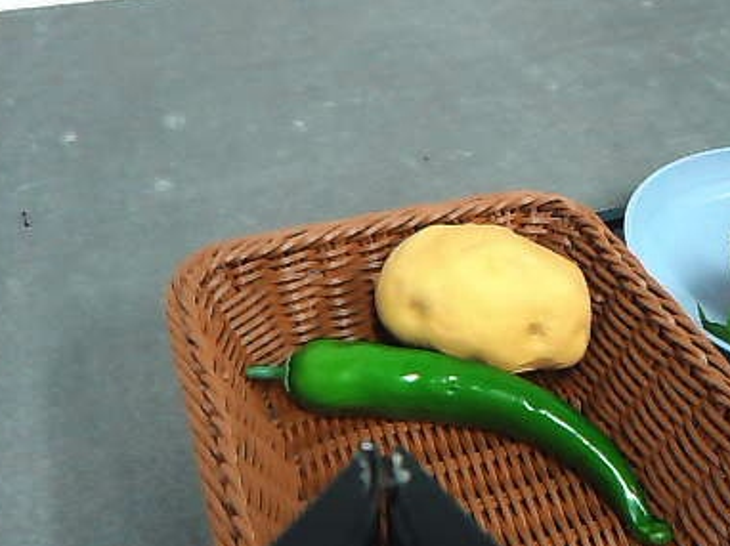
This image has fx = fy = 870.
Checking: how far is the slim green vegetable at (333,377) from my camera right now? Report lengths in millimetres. Its depth is about 352 mm.
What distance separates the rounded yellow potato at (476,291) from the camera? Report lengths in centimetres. Its depth is about 34.7 cm.
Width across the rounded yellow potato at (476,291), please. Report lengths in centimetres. Just about 5.8 cm.
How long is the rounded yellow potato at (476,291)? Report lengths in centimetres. close to 8.8 cm
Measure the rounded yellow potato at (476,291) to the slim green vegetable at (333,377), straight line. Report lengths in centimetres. Approximately 6.8 cm.
